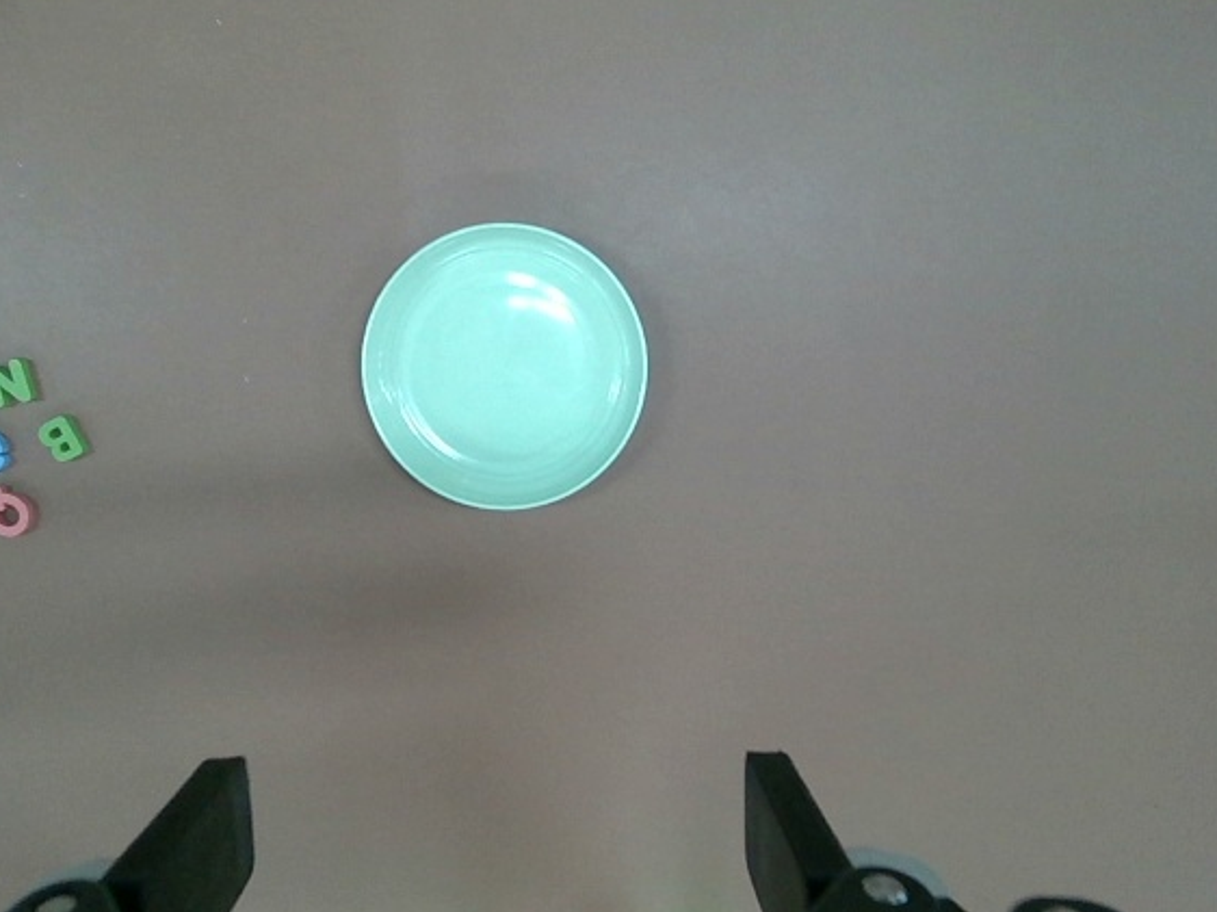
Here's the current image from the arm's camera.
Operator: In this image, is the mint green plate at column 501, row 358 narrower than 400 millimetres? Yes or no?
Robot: yes
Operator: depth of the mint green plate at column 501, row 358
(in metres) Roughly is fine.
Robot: 0.60
